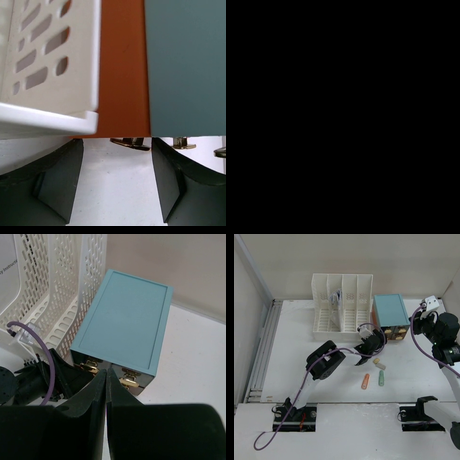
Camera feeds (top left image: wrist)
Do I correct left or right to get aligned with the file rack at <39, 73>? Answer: left
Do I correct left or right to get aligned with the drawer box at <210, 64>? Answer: right
